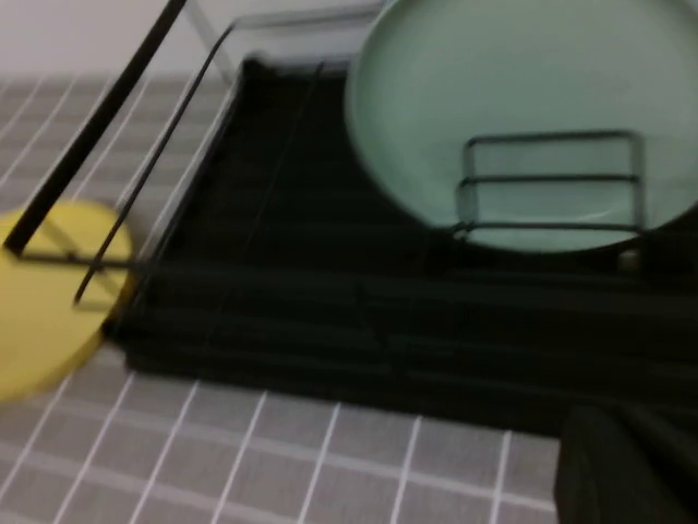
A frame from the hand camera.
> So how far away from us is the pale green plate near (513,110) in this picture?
13.3 inches
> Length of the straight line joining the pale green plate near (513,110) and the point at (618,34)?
2.3 inches
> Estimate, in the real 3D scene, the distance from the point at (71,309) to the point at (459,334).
10.9 inches
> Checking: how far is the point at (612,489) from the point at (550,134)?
11.0 inches
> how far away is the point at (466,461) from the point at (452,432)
0.7 inches
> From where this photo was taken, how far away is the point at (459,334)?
14.9 inches
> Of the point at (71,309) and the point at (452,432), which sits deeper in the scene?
the point at (71,309)
